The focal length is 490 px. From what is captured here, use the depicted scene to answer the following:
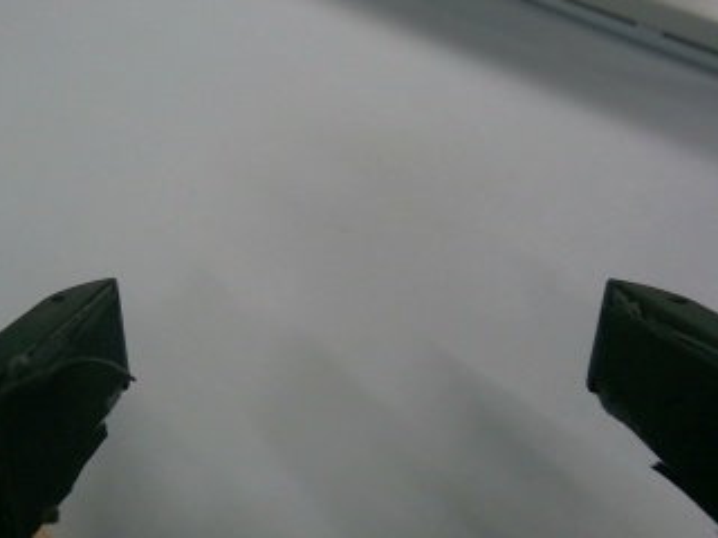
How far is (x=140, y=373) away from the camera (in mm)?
130

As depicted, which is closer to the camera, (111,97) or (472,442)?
(472,442)

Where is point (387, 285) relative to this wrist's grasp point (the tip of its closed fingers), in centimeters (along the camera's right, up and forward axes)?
(1.0, 0.1, 3.2)

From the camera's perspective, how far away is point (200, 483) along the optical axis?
117 mm

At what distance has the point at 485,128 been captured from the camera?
176 millimetres

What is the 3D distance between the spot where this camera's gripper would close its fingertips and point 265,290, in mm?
40

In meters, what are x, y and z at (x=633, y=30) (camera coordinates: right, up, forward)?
(0.103, 0.090, 0.193)

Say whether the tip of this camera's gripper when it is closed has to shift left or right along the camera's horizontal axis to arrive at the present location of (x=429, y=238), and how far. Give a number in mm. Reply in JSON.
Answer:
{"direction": "right", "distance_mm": 23}

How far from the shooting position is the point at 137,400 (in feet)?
0.414

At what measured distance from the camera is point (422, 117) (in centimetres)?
17.8

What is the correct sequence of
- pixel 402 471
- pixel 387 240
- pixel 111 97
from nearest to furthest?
pixel 402 471 → pixel 387 240 → pixel 111 97

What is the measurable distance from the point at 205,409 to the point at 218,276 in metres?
0.040

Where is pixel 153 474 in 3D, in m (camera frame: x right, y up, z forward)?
(-0.051, -0.051, 0.117)

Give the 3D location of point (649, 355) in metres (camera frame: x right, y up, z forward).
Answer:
(0.045, -0.013, 0.080)

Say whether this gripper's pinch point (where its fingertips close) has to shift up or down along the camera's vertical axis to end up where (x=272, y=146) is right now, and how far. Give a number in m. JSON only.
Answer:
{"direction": "up", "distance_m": 0.050}

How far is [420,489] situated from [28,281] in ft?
0.426

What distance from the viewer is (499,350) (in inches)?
5.37

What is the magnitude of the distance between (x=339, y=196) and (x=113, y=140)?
0.288 feet

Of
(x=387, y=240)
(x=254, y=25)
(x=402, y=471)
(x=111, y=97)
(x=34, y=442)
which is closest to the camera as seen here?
(x=34, y=442)

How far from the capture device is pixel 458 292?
0.474 ft

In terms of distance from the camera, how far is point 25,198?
158mm

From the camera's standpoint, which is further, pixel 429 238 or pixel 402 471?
pixel 429 238

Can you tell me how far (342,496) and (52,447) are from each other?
0.072m

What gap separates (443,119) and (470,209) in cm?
4.0

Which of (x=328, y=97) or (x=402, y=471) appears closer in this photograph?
(x=402, y=471)

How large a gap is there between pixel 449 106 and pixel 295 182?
0.212 ft

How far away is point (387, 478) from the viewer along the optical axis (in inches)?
4.70
